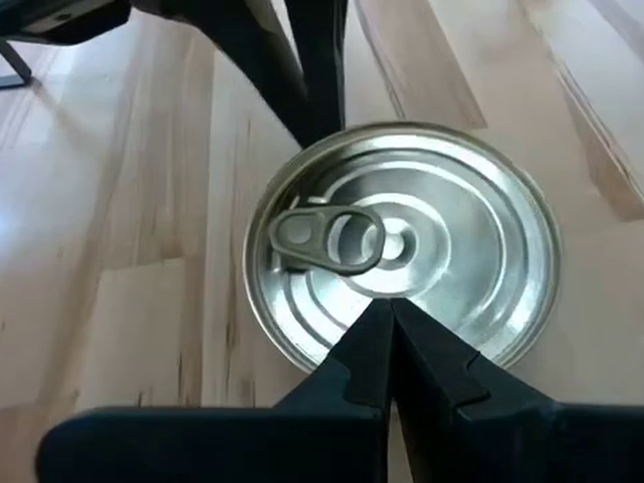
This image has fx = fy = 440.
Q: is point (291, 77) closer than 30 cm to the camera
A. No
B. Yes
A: B.
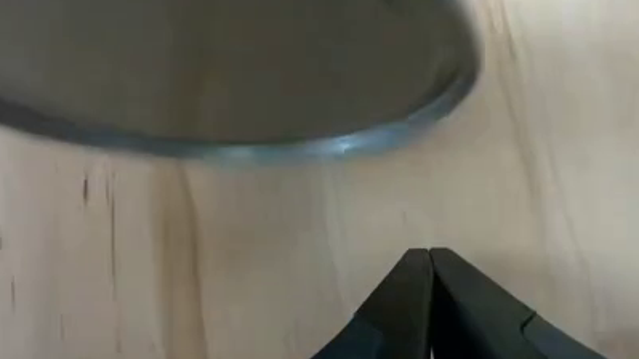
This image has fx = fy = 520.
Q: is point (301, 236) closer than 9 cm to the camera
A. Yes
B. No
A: B.
